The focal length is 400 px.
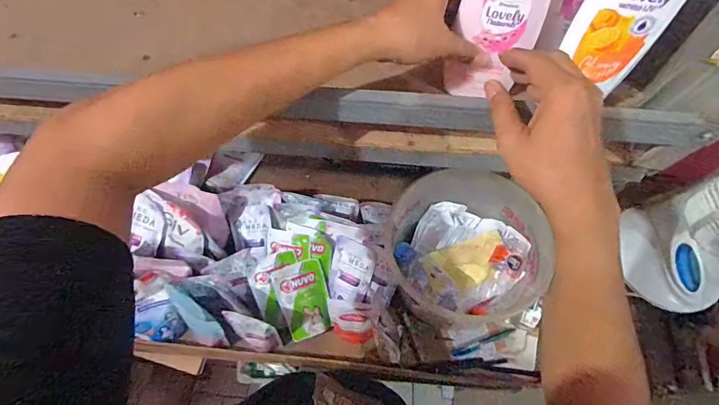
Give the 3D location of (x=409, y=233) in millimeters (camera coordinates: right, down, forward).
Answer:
(99, 62, 796)

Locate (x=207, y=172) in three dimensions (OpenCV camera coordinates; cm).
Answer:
(-31.9, -6.3, 83.5)

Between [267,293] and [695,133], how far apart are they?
656mm

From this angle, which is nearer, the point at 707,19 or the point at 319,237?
the point at 707,19

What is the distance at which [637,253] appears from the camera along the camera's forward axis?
956 millimetres

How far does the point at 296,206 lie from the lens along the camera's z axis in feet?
2.52

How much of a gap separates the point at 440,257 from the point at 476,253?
0.223ft

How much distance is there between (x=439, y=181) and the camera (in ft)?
2.29

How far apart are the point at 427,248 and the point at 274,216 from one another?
30.1 centimetres

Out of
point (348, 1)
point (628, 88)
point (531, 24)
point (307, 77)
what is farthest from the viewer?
point (348, 1)

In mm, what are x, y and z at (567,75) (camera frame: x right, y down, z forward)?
(155, -95, 296)

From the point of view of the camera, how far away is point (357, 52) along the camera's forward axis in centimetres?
34.7

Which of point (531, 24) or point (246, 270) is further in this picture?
point (246, 270)

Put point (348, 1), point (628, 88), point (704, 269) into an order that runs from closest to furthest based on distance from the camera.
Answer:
1. point (628, 88)
2. point (348, 1)
3. point (704, 269)

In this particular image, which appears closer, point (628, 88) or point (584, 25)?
point (584, 25)

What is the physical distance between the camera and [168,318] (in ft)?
2.34

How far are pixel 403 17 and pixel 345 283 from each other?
0.51 m

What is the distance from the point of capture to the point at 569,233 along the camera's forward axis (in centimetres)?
31.1

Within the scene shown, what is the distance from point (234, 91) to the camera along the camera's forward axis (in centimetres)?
30.5

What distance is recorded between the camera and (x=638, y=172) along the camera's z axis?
460mm

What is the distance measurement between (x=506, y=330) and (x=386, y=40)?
599 mm

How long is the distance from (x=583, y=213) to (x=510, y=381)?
0.55 metres

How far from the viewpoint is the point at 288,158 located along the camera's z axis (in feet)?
3.04
